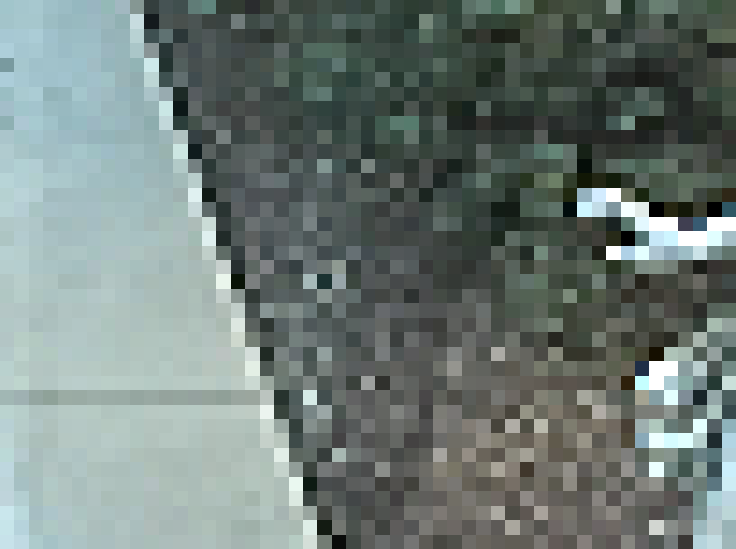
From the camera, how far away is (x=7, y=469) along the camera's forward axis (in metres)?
1.566

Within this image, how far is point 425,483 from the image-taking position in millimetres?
1790

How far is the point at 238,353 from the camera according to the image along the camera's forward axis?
179.1cm

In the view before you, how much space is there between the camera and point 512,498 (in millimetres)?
1806

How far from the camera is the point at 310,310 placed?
71.39 inches
